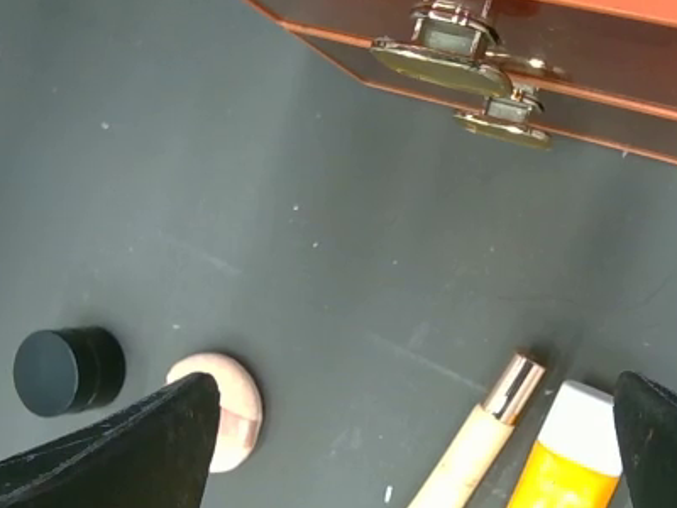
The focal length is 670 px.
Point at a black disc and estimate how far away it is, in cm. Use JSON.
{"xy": [66, 369], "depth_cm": 33.2}
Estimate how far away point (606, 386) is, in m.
0.277
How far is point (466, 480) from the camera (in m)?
0.284
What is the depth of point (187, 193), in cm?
34.6
